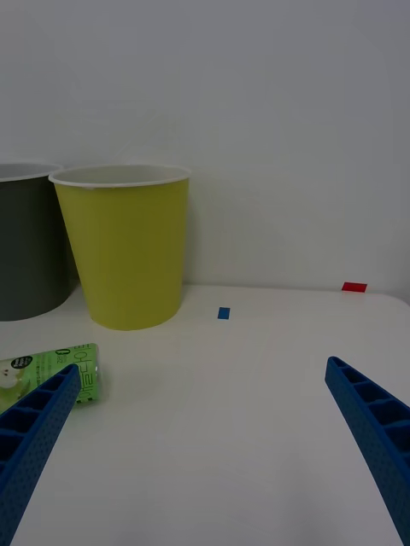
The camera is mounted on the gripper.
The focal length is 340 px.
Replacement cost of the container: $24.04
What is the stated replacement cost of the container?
$24.04

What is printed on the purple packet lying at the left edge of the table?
The packet is green, not purple; it has lettering and a white animal picture.

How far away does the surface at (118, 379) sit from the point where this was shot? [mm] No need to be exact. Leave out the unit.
426

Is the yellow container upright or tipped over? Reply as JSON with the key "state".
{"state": "upright"}

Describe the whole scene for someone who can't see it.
Two round containers, one yellowish and one dark grey, stand at the left of a white surface in front of a plain pale wall, with a green packet lying nearer the camera. Small blue and red patches sit toward the back of the surface. Two blue gripper fingers reach in from the left and right edges.

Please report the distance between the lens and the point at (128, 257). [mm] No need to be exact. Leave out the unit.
463

